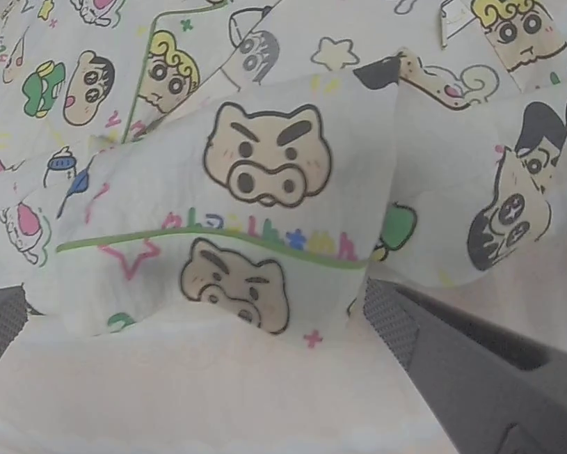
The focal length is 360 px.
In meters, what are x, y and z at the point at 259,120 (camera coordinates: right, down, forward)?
(-0.008, -0.040, 0.135)

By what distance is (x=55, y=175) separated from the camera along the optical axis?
202 millimetres

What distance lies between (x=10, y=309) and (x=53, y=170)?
0.159 metres

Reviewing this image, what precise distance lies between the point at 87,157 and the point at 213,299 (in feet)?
0.385

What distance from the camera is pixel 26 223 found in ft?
0.681

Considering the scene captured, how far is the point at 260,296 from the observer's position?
0.156m

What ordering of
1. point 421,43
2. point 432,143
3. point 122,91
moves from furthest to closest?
1. point 122,91
2. point 421,43
3. point 432,143

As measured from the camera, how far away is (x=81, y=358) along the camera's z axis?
19.7 centimetres

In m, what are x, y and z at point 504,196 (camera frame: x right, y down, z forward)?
(0.079, -0.007, 0.126)

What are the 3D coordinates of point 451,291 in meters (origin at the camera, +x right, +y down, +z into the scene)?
(0.070, 0.029, 0.155)

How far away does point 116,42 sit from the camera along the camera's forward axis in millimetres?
199

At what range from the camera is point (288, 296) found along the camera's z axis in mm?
153

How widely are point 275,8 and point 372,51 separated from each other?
59mm

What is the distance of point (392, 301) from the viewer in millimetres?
99

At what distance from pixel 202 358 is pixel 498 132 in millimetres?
162

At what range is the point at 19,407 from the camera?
8.20 inches

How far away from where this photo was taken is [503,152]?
12.4 cm

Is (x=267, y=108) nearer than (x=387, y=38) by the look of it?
Yes

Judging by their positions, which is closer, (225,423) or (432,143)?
(432,143)

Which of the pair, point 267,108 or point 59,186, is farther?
point 59,186

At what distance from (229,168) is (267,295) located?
0.055 metres

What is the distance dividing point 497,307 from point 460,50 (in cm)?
11.4

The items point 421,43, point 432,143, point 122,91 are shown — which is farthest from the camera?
point 122,91
